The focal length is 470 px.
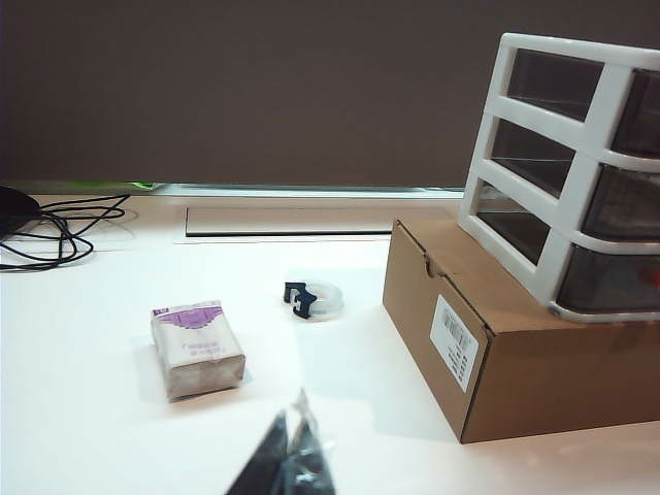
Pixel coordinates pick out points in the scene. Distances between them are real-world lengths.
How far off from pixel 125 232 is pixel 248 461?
0.36 metres

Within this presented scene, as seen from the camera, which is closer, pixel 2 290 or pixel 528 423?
pixel 528 423

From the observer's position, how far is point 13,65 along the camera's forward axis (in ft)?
1.80

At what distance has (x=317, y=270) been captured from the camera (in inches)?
20.18

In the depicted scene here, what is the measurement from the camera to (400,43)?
0.63m

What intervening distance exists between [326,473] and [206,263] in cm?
28.5

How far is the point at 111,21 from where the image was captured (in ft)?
1.80

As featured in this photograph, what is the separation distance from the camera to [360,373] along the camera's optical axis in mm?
372

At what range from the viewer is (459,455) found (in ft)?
1.02

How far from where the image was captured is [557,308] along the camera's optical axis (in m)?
0.30

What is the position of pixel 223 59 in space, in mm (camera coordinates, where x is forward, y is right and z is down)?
(592, -145, -239)

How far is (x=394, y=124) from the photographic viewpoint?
0.68 m

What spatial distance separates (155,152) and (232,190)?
4.75 inches

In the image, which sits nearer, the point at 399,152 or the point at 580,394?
the point at 580,394

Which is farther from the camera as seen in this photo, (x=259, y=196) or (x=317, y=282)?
(x=259, y=196)

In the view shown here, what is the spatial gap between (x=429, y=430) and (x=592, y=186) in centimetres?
19.1

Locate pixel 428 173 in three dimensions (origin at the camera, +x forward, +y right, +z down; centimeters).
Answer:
(73.0, 14.0, -11.7)

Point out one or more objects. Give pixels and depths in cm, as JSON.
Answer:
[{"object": "black clip", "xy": [311, 298], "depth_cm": 43.0}]
